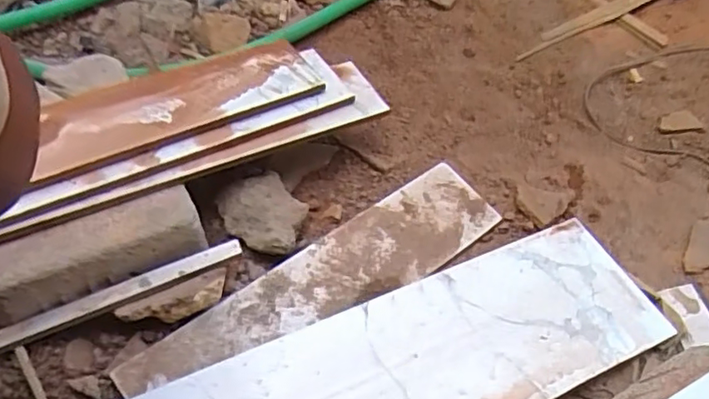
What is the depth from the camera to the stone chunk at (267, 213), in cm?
61.6
